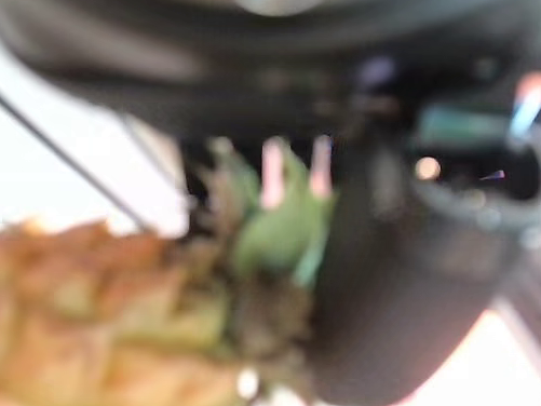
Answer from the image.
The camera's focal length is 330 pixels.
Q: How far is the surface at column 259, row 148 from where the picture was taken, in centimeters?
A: 7.6 cm
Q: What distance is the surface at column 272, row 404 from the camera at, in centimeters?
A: 6.6 cm
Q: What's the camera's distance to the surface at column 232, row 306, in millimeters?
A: 70 mm
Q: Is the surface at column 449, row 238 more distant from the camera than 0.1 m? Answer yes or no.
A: no
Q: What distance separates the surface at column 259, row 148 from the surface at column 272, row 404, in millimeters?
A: 56 mm
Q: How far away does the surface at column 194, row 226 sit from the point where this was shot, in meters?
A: 0.083 m
